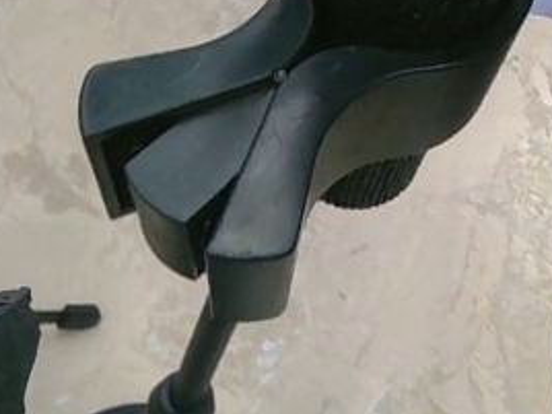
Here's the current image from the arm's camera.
Distance of the spot at (x=279, y=384) from camera < 110 cm?
[A] No
[B] Yes
B
What depth would a depth sensor at the camera report for the spot at (x=371, y=219)?
[A] 56.2 cm
[B] 27.3 cm
[C] 13.3 cm
[D] 115.6 cm
A
Report the depth value at the spot at (x=359, y=9).
[A] 16.1 cm
[B] 31.3 cm
A
Could you estimate how far the spot at (x=524, y=281) is from the camera?
[A] 54.6 cm
[B] 296.4 cm
[C] 168.6 cm
[D] 95.9 cm
A
How far would I have to move to get from the spot at (x=279, y=384) to the spot at (x=225, y=171) in a straight line?
[A] 34.5 cm
[B] 20.7 cm
A
The spot at (x=225, y=171) — depth?
[A] 10.8 cm
[B] 15.6 cm
B
